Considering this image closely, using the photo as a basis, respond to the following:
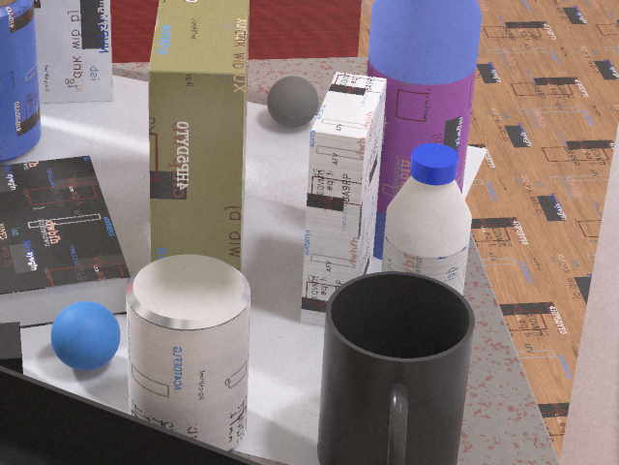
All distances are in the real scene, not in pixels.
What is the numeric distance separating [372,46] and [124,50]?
0.659 metres

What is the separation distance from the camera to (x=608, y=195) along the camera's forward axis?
1566 millimetres

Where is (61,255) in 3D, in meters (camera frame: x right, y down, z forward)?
(-0.172, 0.016, 1.106)

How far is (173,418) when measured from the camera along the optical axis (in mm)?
959

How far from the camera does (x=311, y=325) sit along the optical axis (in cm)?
110.5

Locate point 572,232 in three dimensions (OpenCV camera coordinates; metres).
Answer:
(0.469, -0.001, 2.855)

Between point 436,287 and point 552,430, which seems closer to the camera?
point 436,287

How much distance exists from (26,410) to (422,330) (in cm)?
24.7

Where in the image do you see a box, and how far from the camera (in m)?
[198,129], 1.011 m

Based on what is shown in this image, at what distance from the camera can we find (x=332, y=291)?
108.4 centimetres

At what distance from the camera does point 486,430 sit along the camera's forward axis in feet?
3.352

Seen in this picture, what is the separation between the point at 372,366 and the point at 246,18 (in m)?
0.272

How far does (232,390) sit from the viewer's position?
37.93 inches

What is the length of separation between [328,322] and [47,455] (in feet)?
0.650

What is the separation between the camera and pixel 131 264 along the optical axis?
45.45 inches

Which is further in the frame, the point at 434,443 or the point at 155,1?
the point at 155,1

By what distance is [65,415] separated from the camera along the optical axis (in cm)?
95.5
